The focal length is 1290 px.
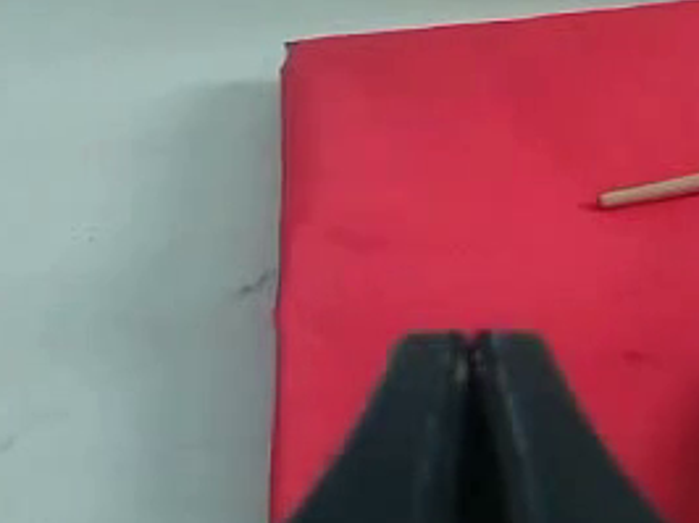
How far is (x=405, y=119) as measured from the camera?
0.401 m

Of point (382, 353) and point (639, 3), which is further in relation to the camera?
point (639, 3)

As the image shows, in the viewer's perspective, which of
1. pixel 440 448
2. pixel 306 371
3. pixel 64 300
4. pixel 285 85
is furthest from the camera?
pixel 285 85

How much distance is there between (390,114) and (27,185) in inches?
4.52

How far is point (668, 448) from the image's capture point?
305 mm

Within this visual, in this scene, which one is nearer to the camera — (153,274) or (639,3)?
(153,274)

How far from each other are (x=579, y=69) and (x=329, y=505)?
1.125ft

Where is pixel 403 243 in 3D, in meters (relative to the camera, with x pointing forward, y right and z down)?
(0.360, 0.015, -0.005)

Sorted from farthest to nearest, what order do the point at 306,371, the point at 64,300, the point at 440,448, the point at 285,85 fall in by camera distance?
1. the point at 285,85
2. the point at 64,300
3. the point at 306,371
4. the point at 440,448

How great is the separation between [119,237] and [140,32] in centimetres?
11.6

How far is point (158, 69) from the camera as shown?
45.8 centimetres

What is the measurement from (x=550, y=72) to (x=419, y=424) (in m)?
0.329

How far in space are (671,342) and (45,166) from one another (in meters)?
0.206

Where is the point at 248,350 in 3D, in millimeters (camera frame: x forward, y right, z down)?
(352, -26, 23)

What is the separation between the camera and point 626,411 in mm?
313

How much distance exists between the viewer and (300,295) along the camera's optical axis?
0.347 meters

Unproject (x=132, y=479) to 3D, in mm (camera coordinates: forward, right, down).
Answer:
(325, -51, 51)

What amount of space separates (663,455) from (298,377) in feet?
0.293

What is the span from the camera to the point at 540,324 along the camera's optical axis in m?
0.335

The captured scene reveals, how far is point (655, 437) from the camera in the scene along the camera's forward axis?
0.307 m

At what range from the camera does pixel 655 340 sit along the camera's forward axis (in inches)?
12.98

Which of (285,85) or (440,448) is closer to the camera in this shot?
(440,448)

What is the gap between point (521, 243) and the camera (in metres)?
0.358
